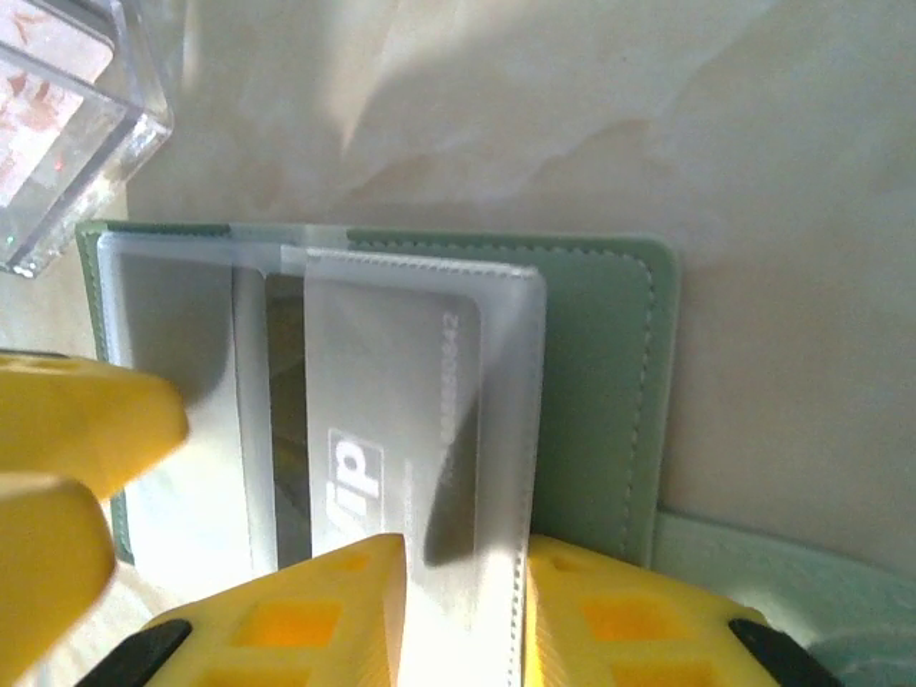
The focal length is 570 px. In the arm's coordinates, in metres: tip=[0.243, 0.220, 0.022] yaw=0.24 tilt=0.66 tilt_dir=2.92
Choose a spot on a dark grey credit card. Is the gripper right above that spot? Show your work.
Dark grey credit card: at (392, 354)
Where the gripper would land: (462, 562)
Gap right in the image ≈ -0.012 m
Gap up in the image ≈ 0.034 m
Image right, in the arm's axes = (cos(yaw), sin(yaw)) = (cos(0.24), sin(0.24)) = (0.971, 0.238)
Image up, in the arm's axes = (-sin(yaw), cos(yaw)) = (-0.238, 0.971)
Move = gap right · image right + gap up · image up = -0.012 · (0.971, 0.238) + 0.034 · (-0.238, 0.971) = (-0.020, 0.030) m
Goal = tip + move = (0.243, 0.220) + (-0.020, 0.030) = (0.223, 0.250) m
Length of the move = √((-0.020)² + 0.030²) = 0.036 m
Lined up (within 0.02 m)? 0.036 ≥ 0.02, so no
